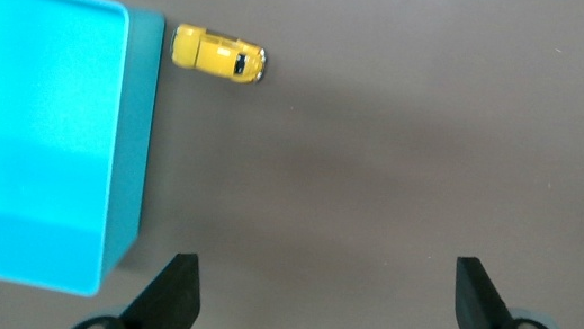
How far is the box at [135, 142] from my fingertips in centimetres?
Answer:
40.5 centimetres
Compute the x-y correction (gripper frame, no approach) needed to point the gripper at the car at [218, 53]. Report lengths in centimetres.
Answer:
Left by 14.0 centimetres and up by 8.6 centimetres
Compute the depth of the car at [218, 53] in camera coordinates. Report lengths in centimetres.
Answer:
47.2 centimetres
